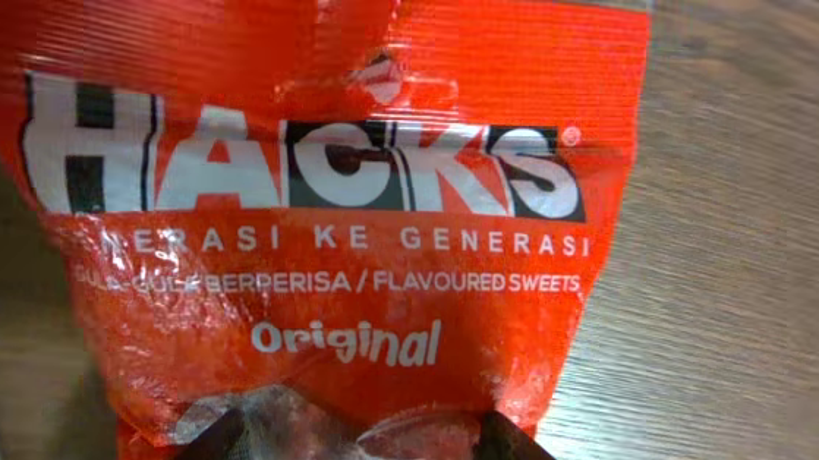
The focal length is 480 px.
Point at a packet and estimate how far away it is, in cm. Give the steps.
Pixel: (321, 175)
Opposite edges: (62, 249), (608, 249)
Size in pixels = 608 - 62 = 546 px
True size ≈ 10.1 cm
Distance = focal length * true size / size in pixels = 480 * 10.1 / 546 = 8.9 cm
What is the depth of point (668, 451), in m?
0.137
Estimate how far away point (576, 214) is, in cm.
9.1
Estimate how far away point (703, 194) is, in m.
0.114
